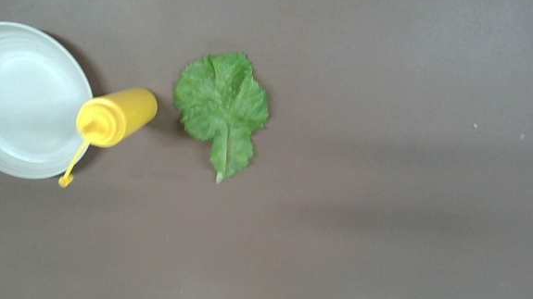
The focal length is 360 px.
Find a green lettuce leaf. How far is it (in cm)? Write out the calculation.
Position in the image: (221, 103)
Edge pixels: (199, 61), (251, 156)
Apparent size = sqrt((251 - 199)^2 + (156 - 61)^2) = 108 px
Physical size: about 13.9 cm
Depth = focal length * physical size / apparent size = 360 * 13.9 / 108 = 46.3 cm
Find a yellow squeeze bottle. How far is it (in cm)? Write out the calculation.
Position in the image: (107, 118)
Edge pixels: (81, 108), (111, 146)
Apparent size = sqrt((111 - 81)^2 + (146 - 108)^2) = 48 px
Physical size: about 4.4 cm
Depth = focal length * physical size / apparent size = 360 * 4.4 / 48 = 33.0 cm
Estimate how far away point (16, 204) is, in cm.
53.8
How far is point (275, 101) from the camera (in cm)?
46.9
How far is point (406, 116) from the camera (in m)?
0.467
